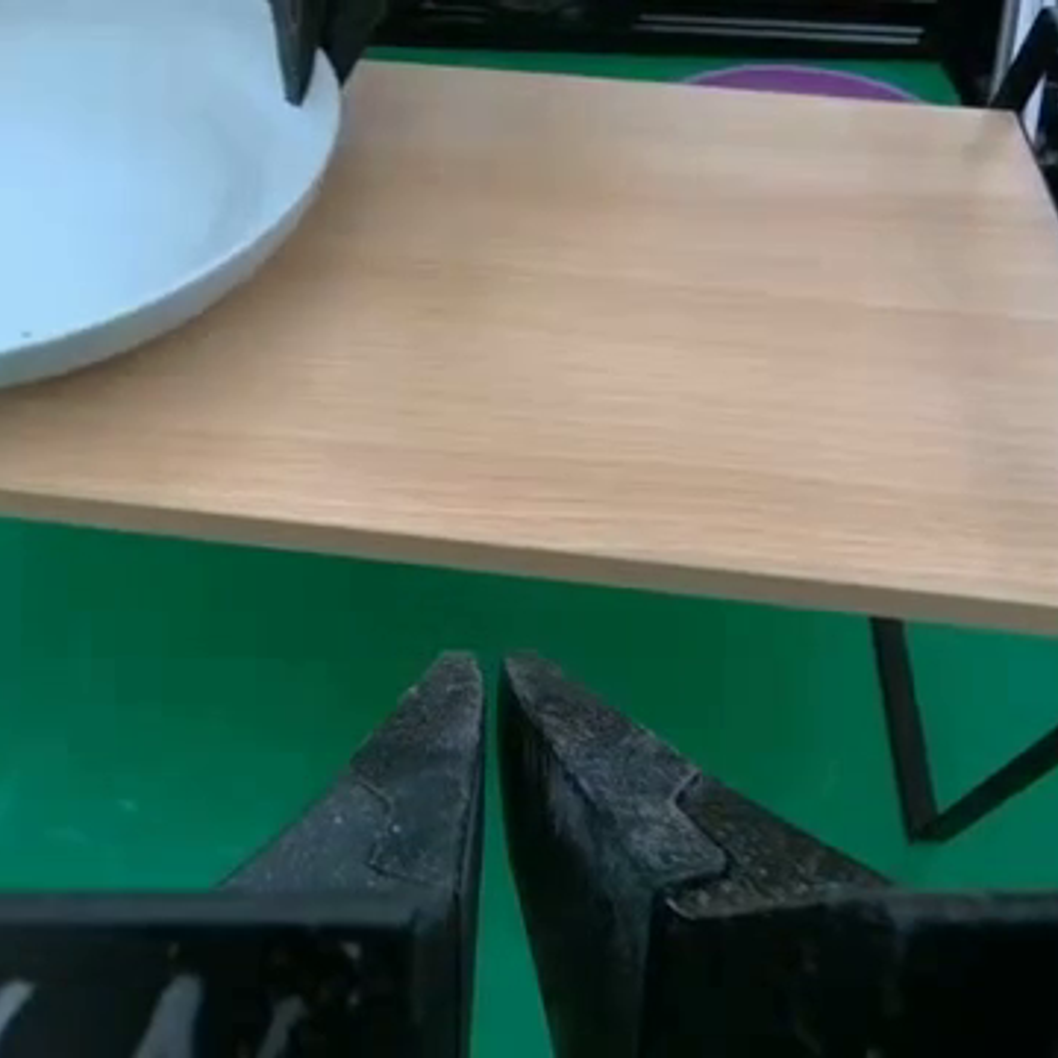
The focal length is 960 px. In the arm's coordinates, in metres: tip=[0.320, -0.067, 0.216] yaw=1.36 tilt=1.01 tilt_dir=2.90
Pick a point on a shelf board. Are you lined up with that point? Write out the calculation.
Shelf board: pixel (692, 324)
Going straight down, the gripper lands at: (447, 902)
Gap right in the picture ≈ 0.070 m
Gap up in the picture ≈ 0.148 m
Picture right, in the arm's axes = (cos(yaw), sin(yaw)) = (cos(1.36), sin(1.36)) = (0.209, 0.978)
Picture up, in the arm's axes = (-sin(yaw), cos(yaw)) = (-0.978, 0.209)
Move = gap right * picture right + gap up * picture up = 0.070 * (0.209, 0.978) + 0.148 * (-0.978, 0.209) = (-0.130, 0.099) m
New position = tip + move = (0.320, -0.067) + (-0.130, 0.099) = (0.190, 0.032) m
Distance to move = sqrt((-0.130)^2 + 0.099^2) = 0.163 m
Lined up (within 0.02 m)? 0.163 >= 0.02, so no
